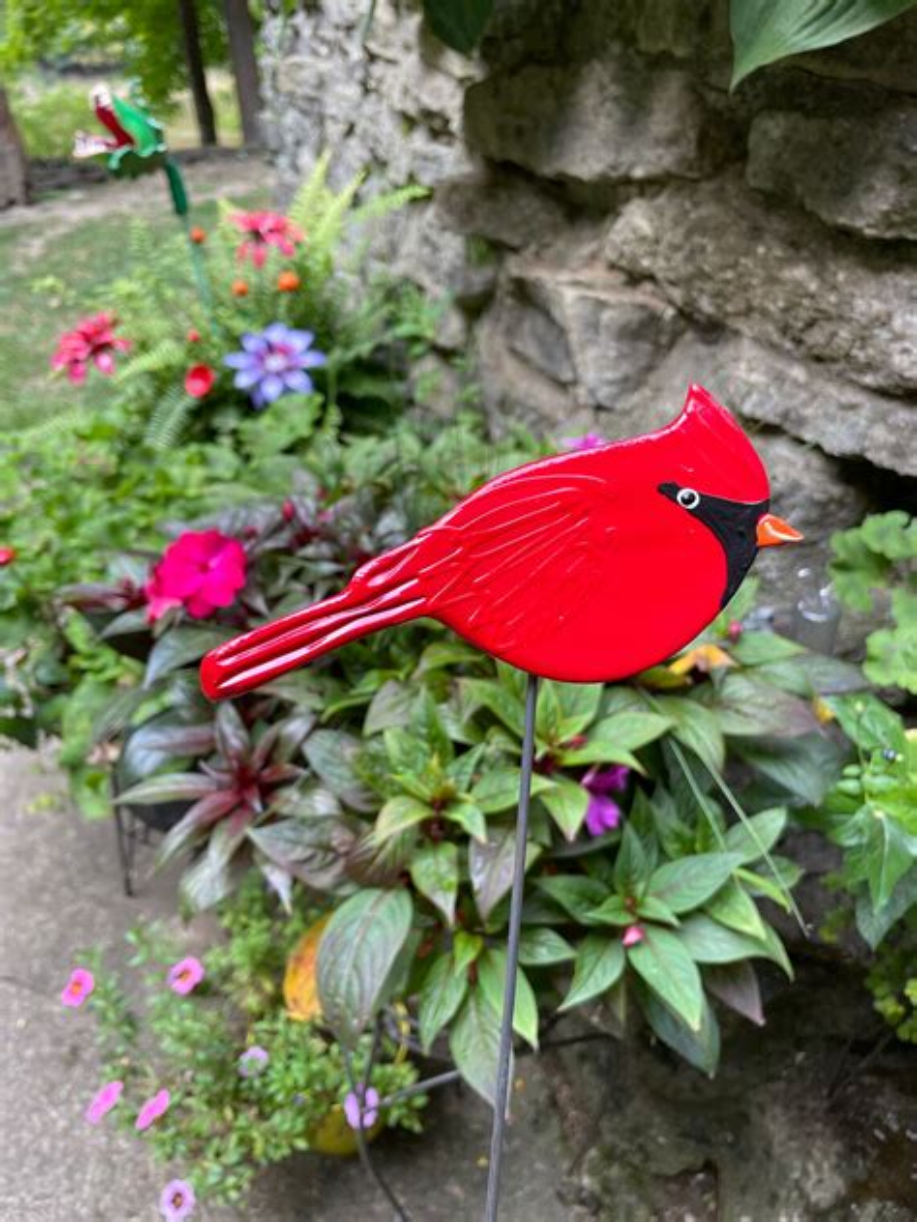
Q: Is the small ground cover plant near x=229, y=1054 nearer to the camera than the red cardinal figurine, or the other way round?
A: The red cardinal figurine
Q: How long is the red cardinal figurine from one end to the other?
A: 22.6 cm
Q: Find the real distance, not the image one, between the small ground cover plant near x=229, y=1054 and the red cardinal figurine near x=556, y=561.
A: 39.9 cm
